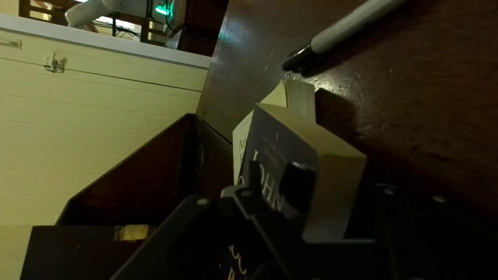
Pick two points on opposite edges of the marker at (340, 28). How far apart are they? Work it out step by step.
True size ~ 1.4 cm
Edge pixels: (336, 21), (346, 37)
Size in the image = sqrt((346 - 336)**2 + (37 - 21)**2) = 19 px
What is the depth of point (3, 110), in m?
0.90
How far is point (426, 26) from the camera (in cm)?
15.7
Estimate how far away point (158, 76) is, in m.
1.04
